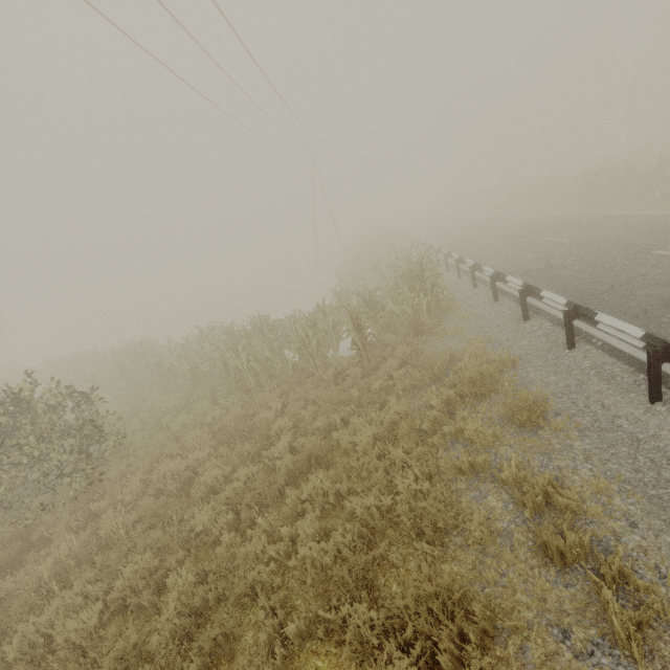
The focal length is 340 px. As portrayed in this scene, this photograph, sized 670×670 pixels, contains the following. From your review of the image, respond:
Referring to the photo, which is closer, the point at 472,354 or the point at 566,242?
the point at 472,354

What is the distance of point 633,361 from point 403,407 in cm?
397

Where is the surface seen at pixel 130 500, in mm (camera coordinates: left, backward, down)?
(4133, -6766, 3351)

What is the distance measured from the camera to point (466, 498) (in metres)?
4.56

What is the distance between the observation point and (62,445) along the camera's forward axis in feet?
24.3

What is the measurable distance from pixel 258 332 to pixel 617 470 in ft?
33.6

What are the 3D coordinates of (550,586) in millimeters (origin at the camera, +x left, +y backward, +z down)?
(-2093, -3260, 2450)

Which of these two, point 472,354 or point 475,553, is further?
point 472,354

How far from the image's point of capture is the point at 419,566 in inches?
157

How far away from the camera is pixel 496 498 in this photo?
14.3ft

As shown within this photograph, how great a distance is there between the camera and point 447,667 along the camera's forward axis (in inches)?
114

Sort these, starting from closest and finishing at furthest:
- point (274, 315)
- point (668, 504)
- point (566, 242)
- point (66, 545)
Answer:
point (668, 504) < point (66, 545) < point (566, 242) < point (274, 315)

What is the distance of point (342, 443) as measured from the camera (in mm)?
6129

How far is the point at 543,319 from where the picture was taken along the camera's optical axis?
27.4 feet

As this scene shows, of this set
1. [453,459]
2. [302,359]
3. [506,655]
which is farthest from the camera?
[302,359]

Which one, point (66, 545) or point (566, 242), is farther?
point (566, 242)

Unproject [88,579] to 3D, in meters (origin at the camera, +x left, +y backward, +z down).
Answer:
(3.95, -5.37, 3.92)

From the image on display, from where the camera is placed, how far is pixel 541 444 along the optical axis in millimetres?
4902

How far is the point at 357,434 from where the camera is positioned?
647cm
